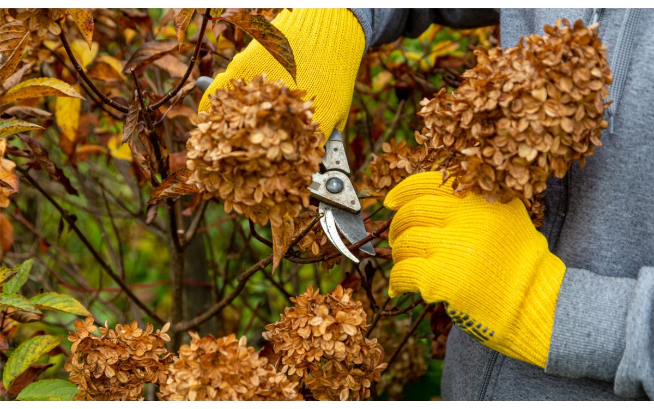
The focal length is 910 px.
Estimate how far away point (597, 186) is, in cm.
72.5
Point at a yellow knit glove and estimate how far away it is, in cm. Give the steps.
Pixel: (476, 264)
Edge pixels: (393, 189), (550, 334)
Apparent size = √((550 - 393)² + (334 - 189)²) = 214 px
Actual size ≈ 16.6 cm
Distance = focal length × actual size / apparent size = 910 × 16.6 / 214 = 70.6 cm
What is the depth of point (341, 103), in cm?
83.3
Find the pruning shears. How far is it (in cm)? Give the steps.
Pixel: (333, 194)
Edge pixels: (207, 76), (373, 254)
Apparent size = √((373 - 207)² + (254 - 76)²) = 243 px
Actual size ≈ 20.9 cm
Distance = focal length × actual size / apparent size = 910 × 20.9 / 243 = 78.3 cm
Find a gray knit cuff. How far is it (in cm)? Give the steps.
Pixel: (589, 326)
Edge pixels: (577, 377), (601, 276)
Apparent size = √((601 - 577)² + (377 - 276)²) = 104 px
Actual size ≈ 7.9 cm
Distance = focal length × actual size / apparent size = 910 × 7.9 / 104 = 69.1 cm
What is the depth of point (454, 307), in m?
0.707
